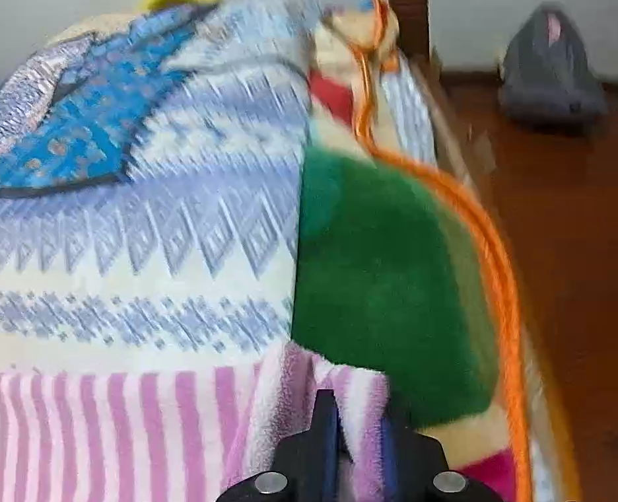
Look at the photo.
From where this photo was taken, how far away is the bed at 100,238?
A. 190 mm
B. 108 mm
A.
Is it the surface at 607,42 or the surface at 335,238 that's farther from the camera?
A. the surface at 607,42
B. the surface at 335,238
A.
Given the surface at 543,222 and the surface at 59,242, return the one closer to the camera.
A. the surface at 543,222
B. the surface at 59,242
B.
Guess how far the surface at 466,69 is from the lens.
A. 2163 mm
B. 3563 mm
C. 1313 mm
C.
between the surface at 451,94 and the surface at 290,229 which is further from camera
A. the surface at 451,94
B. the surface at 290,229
A.
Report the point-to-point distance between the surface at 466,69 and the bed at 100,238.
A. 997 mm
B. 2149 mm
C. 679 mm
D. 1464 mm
D.
